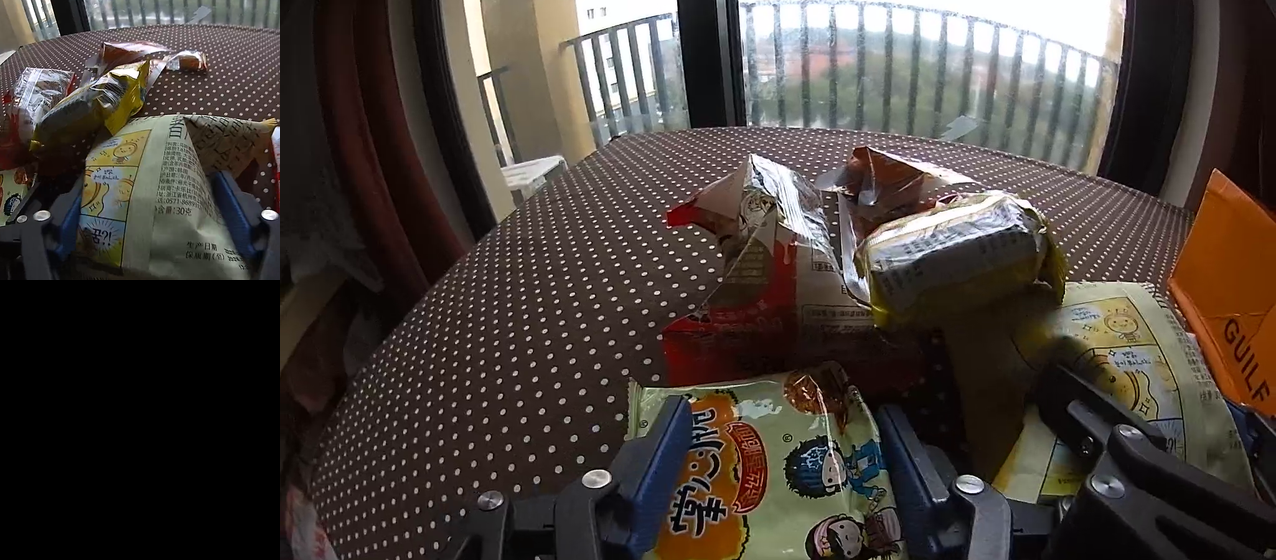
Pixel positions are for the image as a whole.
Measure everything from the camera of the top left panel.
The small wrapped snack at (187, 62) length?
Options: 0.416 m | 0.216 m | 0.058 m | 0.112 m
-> 0.058 m
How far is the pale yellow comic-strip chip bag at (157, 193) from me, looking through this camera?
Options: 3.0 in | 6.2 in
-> 3.0 in
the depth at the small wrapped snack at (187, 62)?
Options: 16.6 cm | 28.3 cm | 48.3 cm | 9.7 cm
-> 28.3 cm
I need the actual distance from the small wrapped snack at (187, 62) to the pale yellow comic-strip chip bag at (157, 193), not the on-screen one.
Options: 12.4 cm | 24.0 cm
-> 24.0 cm
